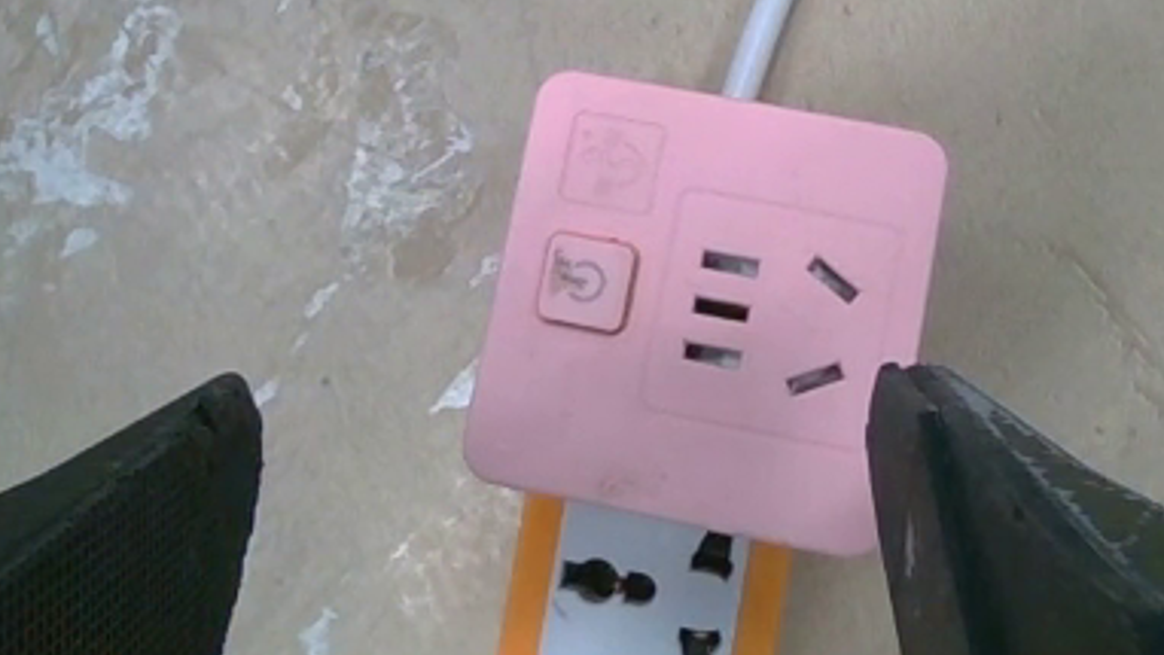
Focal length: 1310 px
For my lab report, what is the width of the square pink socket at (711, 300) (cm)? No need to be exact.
6
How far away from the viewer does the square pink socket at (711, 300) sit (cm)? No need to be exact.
18
